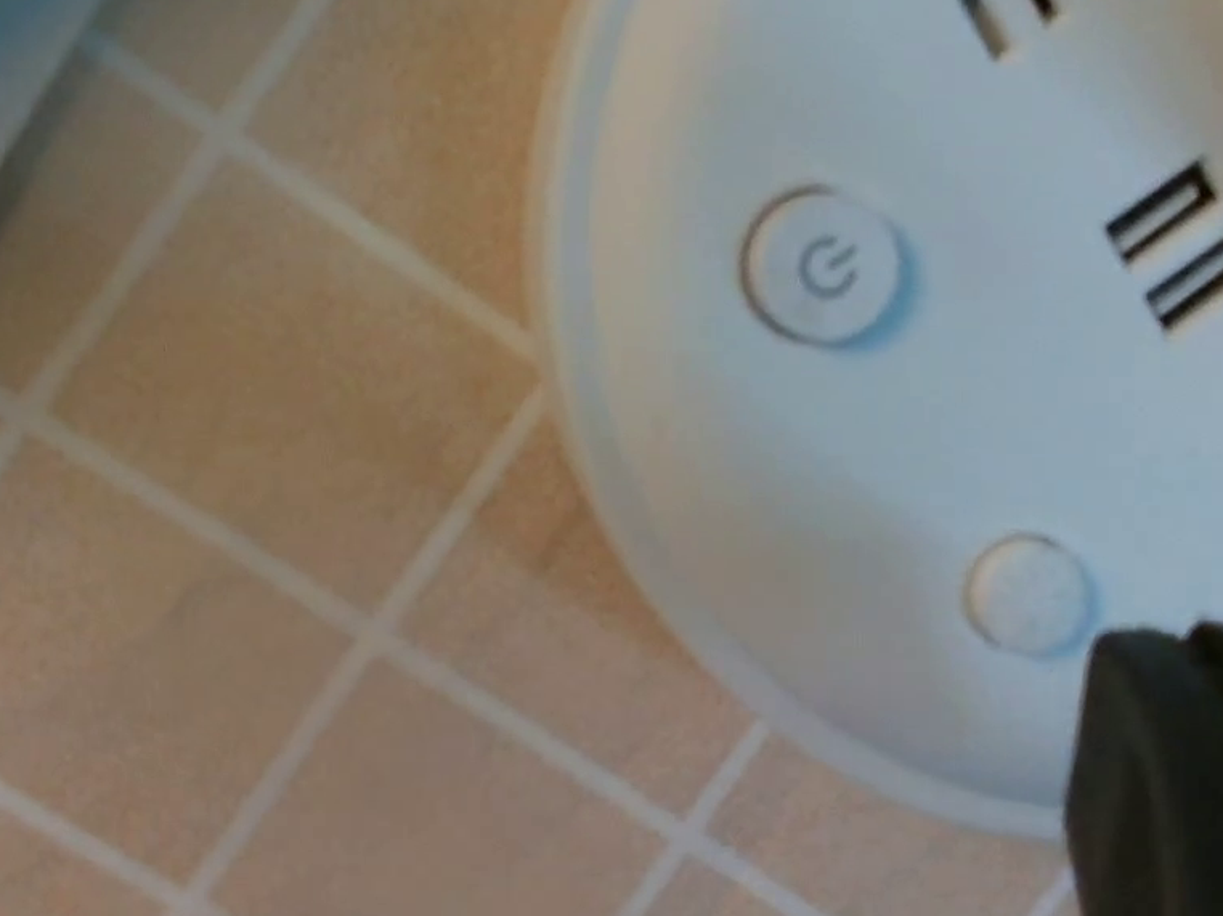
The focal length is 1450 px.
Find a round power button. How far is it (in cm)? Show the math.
Pixel: (824, 260)
Opposite edges: (750, 233), (891, 303)
Size in the image = sqrt((891 - 750)^2 + (303 - 233)^2) = 157 px
Actual size ≈ 1.6 cm
Depth = focal length * actual size / size in the image = 1450 * 1.6 / 157 = 14.8 cm
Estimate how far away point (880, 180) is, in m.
0.149
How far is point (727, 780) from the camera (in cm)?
18.8
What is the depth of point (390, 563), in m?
0.177
